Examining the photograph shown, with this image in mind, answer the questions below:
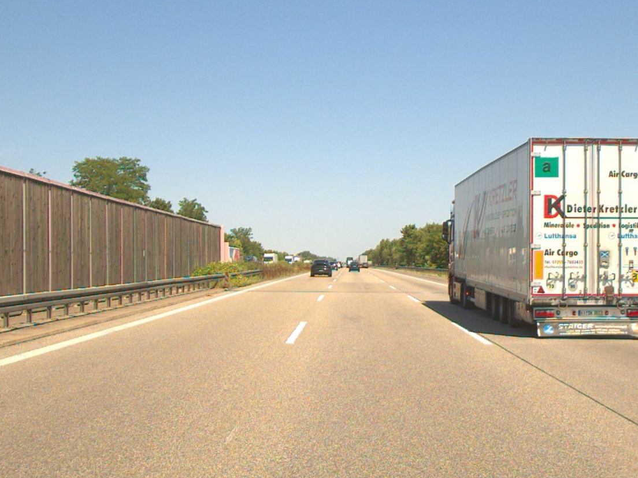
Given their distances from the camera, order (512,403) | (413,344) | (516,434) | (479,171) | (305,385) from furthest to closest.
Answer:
(479,171) > (413,344) > (305,385) > (512,403) > (516,434)

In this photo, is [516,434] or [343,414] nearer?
[516,434]

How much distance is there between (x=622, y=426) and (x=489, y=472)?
244 cm

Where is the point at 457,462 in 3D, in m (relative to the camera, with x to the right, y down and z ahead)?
(1.07, 1.64, 7.11)

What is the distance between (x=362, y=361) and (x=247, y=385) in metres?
3.19

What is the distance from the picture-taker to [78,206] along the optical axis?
28226mm

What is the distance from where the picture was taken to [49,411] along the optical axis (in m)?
9.58

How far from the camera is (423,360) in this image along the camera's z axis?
14.4 meters

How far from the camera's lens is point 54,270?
25.7 metres

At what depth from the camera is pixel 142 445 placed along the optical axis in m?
7.93

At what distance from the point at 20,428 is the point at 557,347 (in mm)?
10646

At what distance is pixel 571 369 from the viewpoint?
43.5 feet

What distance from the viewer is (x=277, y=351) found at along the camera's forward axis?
52.4 ft

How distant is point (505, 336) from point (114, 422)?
1141 centimetres

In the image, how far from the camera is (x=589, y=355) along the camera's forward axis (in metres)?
15.3

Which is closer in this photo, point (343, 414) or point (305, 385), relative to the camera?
point (343, 414)

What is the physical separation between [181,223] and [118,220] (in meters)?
12.5

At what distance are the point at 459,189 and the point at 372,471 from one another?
2489 cm

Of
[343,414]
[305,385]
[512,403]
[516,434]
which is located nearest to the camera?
[516,434]

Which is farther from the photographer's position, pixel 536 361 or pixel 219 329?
pixel 219 329

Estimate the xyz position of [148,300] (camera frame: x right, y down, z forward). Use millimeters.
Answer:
(-5762, 1992, 32114)

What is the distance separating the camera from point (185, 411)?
9.64m

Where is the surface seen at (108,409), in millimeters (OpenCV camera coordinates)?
(-2181, 1684, 9837)
